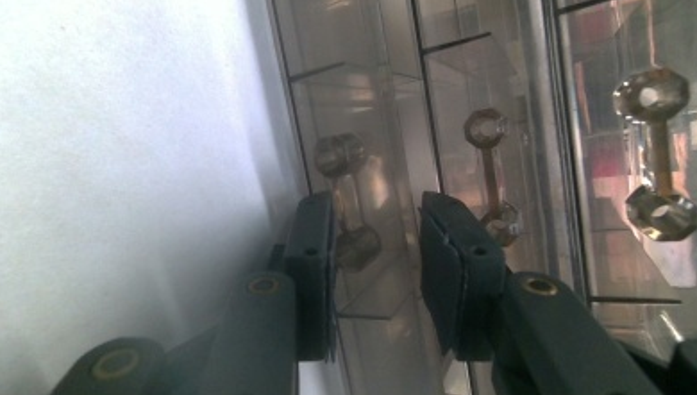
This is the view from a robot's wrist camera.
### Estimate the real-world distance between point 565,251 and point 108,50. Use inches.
4 inches.

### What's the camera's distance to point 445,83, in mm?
104 millimeters.

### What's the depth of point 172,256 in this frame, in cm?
8 centimeters.

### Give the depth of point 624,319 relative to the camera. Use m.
0.09 meters.

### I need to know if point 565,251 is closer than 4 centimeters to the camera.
No.

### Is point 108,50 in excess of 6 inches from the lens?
No.

